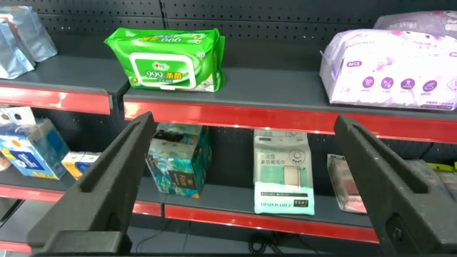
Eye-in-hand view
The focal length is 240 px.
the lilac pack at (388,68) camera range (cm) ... 37
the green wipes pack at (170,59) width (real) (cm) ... 11
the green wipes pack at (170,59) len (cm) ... 18
